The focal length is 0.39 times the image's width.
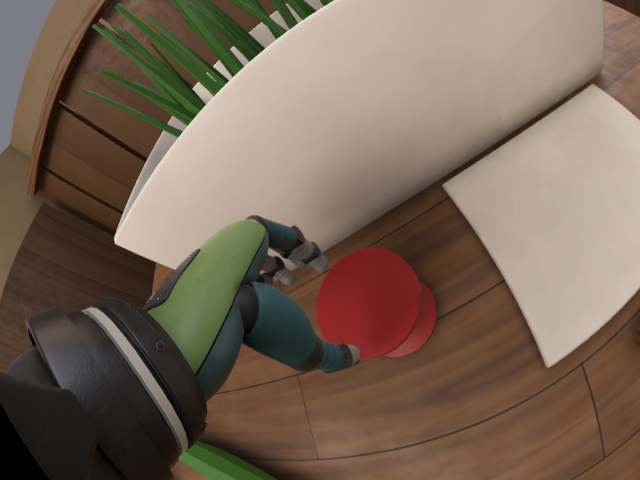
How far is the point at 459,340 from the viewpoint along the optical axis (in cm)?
22.2

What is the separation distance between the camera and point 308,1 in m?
0.454

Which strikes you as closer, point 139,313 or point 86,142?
point 139,313

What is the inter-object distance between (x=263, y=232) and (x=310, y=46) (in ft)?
0.492

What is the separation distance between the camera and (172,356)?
0.179ft

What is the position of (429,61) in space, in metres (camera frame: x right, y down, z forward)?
(0.102, -0.167, 0.174)

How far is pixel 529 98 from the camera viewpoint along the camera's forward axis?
0.212 meters

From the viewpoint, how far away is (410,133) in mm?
239

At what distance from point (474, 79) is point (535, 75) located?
120mm

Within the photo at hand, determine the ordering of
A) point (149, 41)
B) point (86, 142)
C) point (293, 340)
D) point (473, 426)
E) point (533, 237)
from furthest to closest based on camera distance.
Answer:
point (86, 142)
point (149, 41)
point (533, 237)
point (473, 426)
point (293, 340)

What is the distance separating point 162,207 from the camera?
0.236 metres

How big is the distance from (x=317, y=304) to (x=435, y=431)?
19.5 centimetres

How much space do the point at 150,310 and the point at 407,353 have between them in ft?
0.830

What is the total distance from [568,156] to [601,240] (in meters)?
0.119

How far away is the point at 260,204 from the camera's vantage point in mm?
273

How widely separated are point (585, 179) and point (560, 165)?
0.040 metres

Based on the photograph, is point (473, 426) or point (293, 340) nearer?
point (293, 340)

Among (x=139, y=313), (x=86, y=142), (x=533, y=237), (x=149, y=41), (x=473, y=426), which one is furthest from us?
(x=86, y=142)

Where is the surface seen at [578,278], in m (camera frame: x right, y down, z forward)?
(0.267, 0.040, 0.154)

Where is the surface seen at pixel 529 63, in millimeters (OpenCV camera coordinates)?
(257, -216, 170)

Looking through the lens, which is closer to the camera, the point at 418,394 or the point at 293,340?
the point at 293,340

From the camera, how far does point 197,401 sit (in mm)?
54

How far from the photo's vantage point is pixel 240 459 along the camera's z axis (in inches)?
10.91
